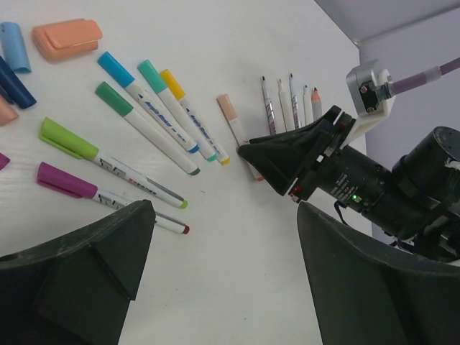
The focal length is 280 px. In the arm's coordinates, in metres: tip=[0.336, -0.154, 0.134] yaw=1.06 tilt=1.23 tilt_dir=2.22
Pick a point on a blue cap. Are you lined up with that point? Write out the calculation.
Blue cap: pixel (106, 61)
Going straight down, the gripper lands at: (114, 209)
Offset right in the picture ≈ -0.022 m
Offset up in the picture ≈ 0.121 m
Picture right, in the arm's axes = (cos(yaw), sin(yaw)) = (cos(1.06), sin(1.06)) = (0.489, 0.872)
Picture up, in the arm's axes = (-sin(yaw), cos(yaw)) = (-0.872, 0.489)
Move = offset right · picture right + offset up · picture up = -0.022 · (0.489, 0.872) + 0.121 · (-0.872, 0.489) = (-0.116, 0.040) m
Target = tip + move = (0.336, -0.154) + (-0.116, 0.040) = (0.220, -0.114) m
Length of the move = √((-0.116)² + 0.040²) = 0.123 m
Lined up (within 0.02 m)? 0.123 ≥ 0.02, so no
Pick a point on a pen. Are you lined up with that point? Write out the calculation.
Pen: pixel (53, 133)
Going straight down, the gripper lands at: (114, 209)
Offset right in the picture ≈ -0.054 m
Offset up in the picture ≈ 0.051 m
Picture right, in the arm's axes = (cos(yaw), sin(yaw)) = (cos(1.06), sin(1.06)) = (0.489, 0.872)
Picture up, in the arm's axes = (-sin(yaw), cos(yaw)) = (-0.872, 0.489)
Move = offset right · picture right + offset up · picture up = -0.054 · (0.489, 0.872) + 0.051 · (-0.872, 0.489) = (-0.071, -0.022) m
Target = tip + move = (0.336, -0.154) + (-0.071, -0.022) = (0.265, -0.176) m
Length of the move = √((-0.071)² + (-0.022)²) = 0.074 m
Lined up (within 0.02 m)? 0.074 ≥ 0.02, so no
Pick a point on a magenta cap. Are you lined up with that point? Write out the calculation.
Magenta cap: pixel (52, 177)
Going straight down, the gripper lands at: (114, 209)
Offset right in the picture ≈ -0.051 m
Offset up in the picture ≈ 0.020 m
Picture right, in the arm's axes = (cos(yaw), sin(yaw)) = (cos(1.06), sin(1.06)) = (0.489, 0.872)
Picture up, in the arm's axes = (-sin(yaw), cos(yaw)) = (-0.872, 0.489)
Move = offset right · picture right + offset up · picture up = -0.051 · (0.489, 0.872) + 0.020 · (-0.872, 0.489) = (-0.042, -0.035) m
Target = tip + move = (0.336, -0.154) + (-0.042, -0.035) = (0.294, -0.189) m
Length of the move = √((-0.042)² + (-0.035)²) = 0.055 m
Lined up (within 0.02 m)? 0.055 ≥ 0.02, so no
